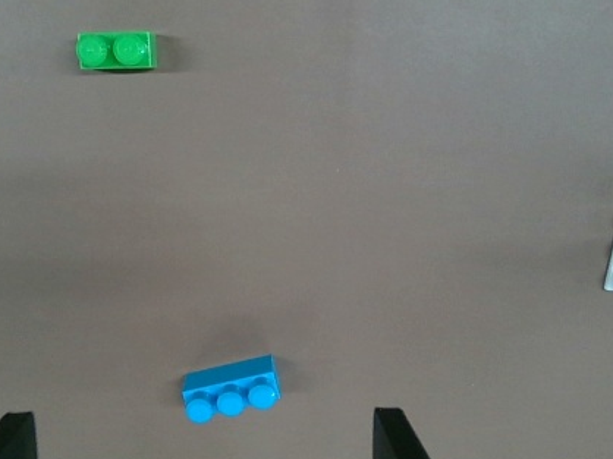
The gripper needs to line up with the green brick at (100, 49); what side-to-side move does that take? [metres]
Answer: left 0.112 metres
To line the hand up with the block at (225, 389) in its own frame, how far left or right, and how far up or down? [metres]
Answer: left 0.009 metres; down 0.154 metres
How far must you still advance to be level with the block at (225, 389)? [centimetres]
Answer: 38.7 centimetres
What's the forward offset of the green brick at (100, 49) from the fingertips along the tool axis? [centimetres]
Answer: 33.3 centimetres
